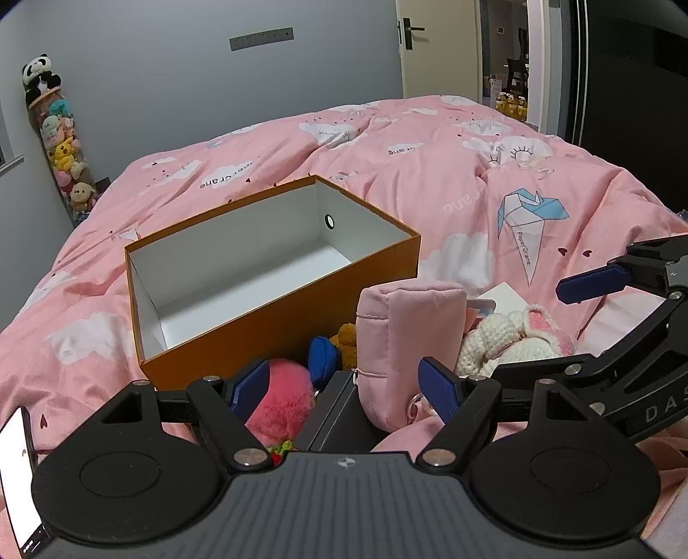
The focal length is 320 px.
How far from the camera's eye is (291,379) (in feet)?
0.877

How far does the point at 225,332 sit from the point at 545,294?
14.05 inches

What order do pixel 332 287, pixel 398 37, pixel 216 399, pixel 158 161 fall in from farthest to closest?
1. pixel 398 37
2. pixel 158 161
3. pixel 332 287
4. pixel 216 399

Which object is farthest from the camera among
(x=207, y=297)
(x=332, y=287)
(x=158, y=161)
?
(x=158, y=161)

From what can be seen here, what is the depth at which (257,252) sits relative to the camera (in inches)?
18.55

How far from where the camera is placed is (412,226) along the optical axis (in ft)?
1.607

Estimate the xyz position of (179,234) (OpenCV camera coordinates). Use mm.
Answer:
(-220, -69, 380)

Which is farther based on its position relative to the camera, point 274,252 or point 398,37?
point 398,37

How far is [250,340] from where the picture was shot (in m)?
0.263

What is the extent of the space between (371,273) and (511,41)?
5221 mm

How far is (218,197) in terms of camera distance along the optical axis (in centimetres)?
62.1

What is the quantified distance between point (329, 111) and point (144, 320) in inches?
47.72

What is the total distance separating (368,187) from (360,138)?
0.445 metres

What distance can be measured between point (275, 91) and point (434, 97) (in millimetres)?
1103

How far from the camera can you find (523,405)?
0.081 m

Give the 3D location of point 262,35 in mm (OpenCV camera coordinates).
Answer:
(-552, -1659, 1587)

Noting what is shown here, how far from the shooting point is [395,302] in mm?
193

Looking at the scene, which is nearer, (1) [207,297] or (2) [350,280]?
(2) [350,280]

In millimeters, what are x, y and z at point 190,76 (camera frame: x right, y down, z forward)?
(-1015, -1368, 1576)

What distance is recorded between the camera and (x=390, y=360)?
20.0cm

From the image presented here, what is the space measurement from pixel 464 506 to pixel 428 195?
0.508 m

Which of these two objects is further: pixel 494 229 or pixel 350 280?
pixel 494 229

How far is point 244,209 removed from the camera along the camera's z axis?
42.1cm
